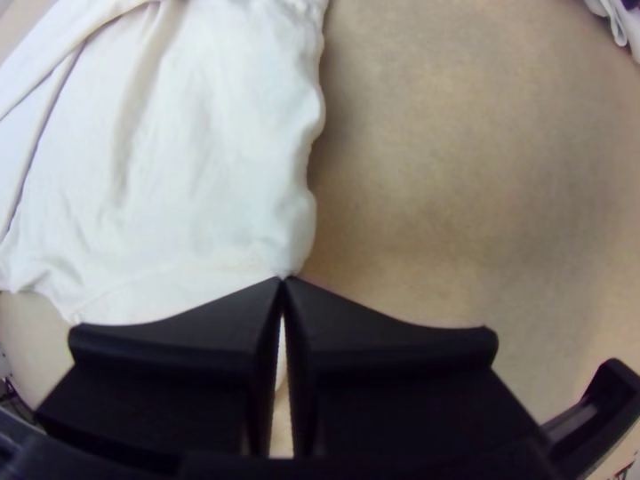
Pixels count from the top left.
Tell me the distance between the camera and the spot at pixel (427,275). Report lengths in centimetres.
13.6 cm.
What's the z-distance of the spot at pixel (529,249) from the camera? Report lengths in centimetres.
12.5 cm.
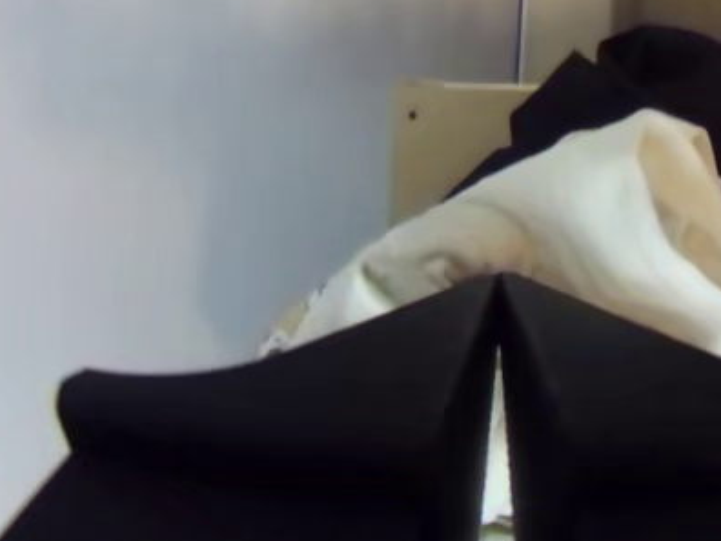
Tell me the distance between the camera and the spot at pixel (457,142). Report lengths in centimetres.
45.1 cm.
What's the z-distance of the spot at pixel (39,73) from the camera? Report lengths in centimetres.
39.6 cm.
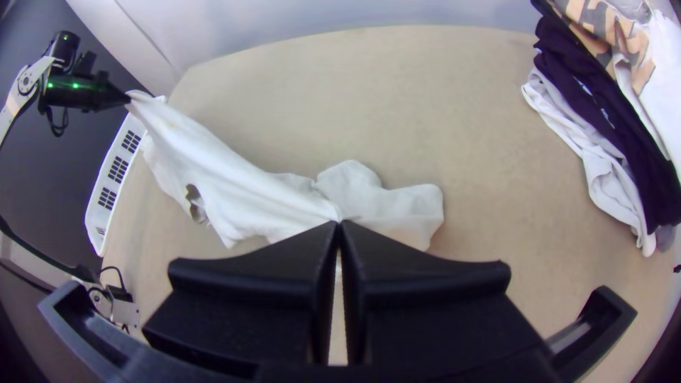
Tell me the distance between the camera and the spot at pixel (346,138). Report lengths in centimetres.
31.2 cm.
What's the z-distance of the spot at pixel (265,117) from the camera? Report lengths in centimetres.
38.5 cm.
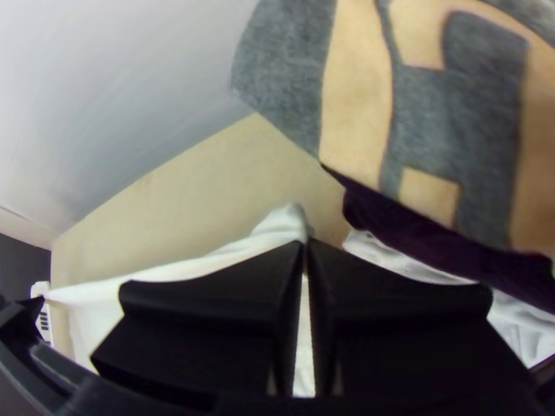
Tell me the distance between the camera and the spot at pixel (188,15). Report lengths in centimetres.
26.4 cm.
What's the z-distance of the spot at pixel (234,223) from the camera? Report lengths in centimetres.
26.1 cm.
